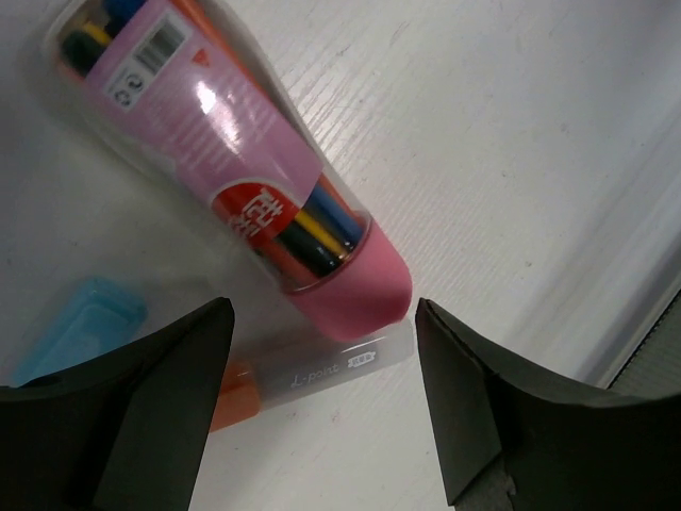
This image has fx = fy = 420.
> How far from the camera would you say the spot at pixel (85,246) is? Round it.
14 centimetres.
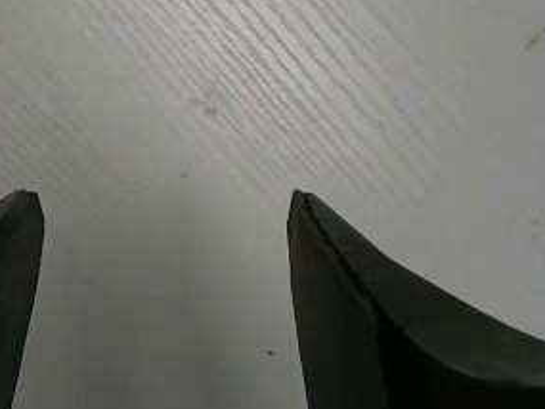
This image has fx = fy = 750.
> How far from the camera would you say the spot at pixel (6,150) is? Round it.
24 centimetres.
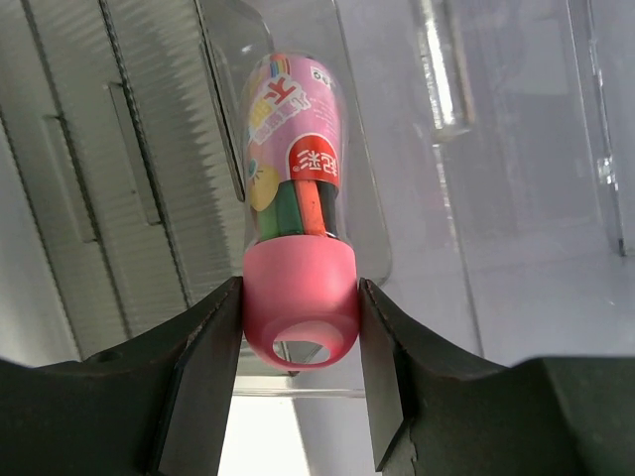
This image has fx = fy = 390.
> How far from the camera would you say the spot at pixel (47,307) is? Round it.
24 centimetres.
